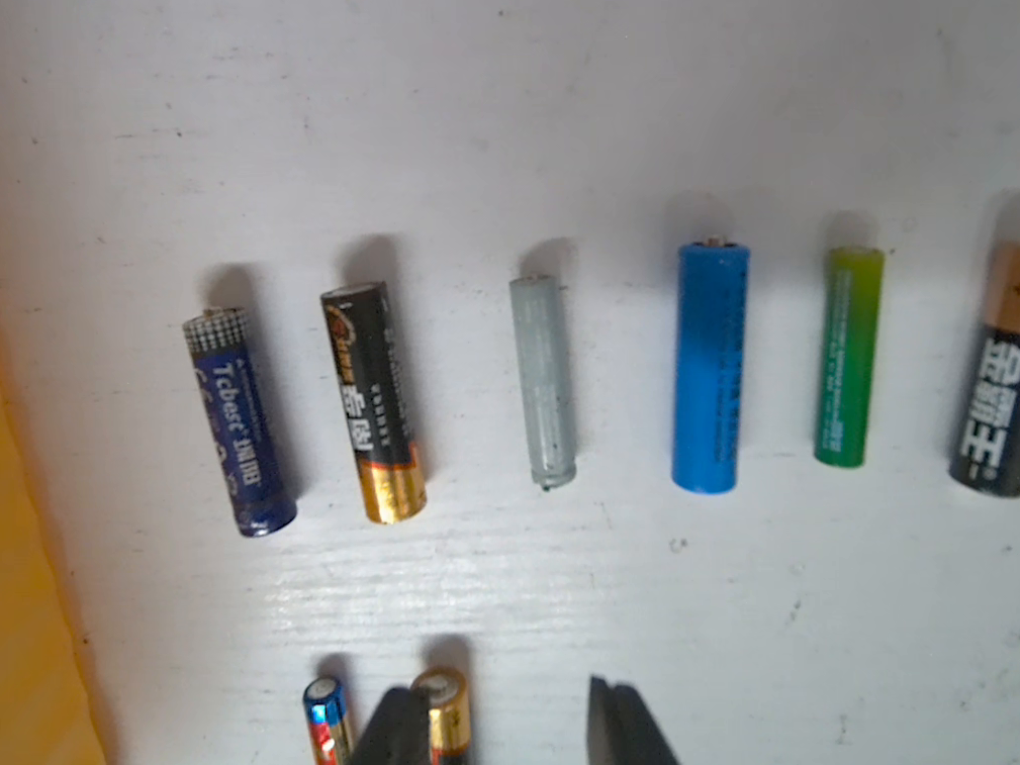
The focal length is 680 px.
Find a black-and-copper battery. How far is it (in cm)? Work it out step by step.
Pixel: (354, 306)
Opposite edges: (352, 286), (399, 520)
Span in the image = √((399 - 352)² + (520 - 286)²) = 239 px
Real span ≈ 4.8 cm
Distance from the camera = focal length · real span / span in the image = 680 · 4.8 / 239 = 13.7 cm
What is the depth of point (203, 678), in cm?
17.6
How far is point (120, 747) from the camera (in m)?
0.183
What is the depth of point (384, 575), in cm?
16.6
